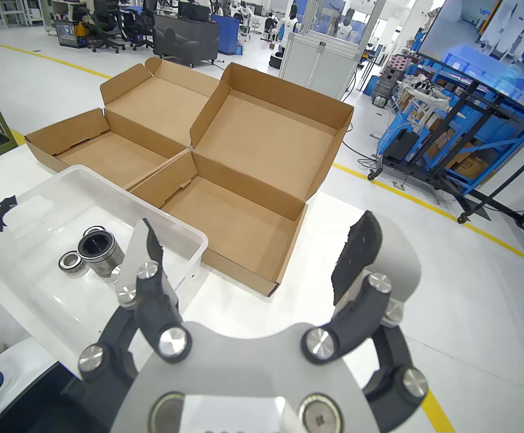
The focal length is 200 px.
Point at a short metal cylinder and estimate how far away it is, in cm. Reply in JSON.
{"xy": [99, 248], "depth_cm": 31.1}
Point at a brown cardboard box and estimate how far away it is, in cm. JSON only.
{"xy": [84, 139], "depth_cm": 51.4}
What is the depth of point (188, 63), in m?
3.103
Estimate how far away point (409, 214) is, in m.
1.649
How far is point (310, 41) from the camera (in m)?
2.222
